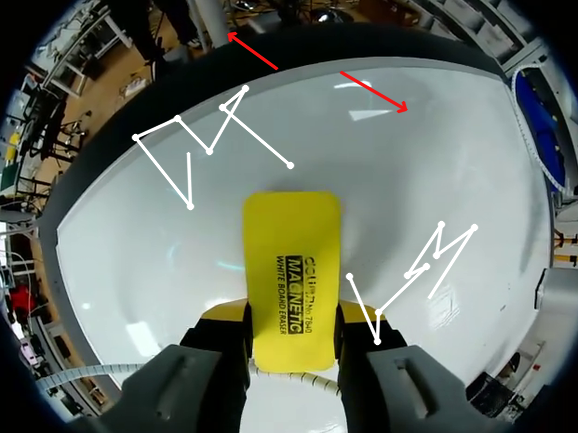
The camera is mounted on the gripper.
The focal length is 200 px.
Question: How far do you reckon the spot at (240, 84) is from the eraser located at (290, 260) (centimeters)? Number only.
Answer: 14.1

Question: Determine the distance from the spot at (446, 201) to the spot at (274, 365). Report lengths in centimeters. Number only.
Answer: 17.0

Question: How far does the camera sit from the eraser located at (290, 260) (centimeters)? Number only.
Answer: 8.9

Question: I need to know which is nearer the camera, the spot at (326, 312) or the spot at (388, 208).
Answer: spot at (326, 312)

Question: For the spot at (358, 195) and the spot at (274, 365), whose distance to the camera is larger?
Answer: spot at (358, 195)

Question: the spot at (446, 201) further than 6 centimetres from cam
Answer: Yes.

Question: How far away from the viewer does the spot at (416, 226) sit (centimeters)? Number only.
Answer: 12.2

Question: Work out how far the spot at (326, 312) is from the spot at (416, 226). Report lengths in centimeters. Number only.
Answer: 9.2

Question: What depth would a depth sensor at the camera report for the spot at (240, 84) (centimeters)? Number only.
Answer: 13.0

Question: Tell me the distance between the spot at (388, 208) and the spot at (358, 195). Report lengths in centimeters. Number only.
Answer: 2.4

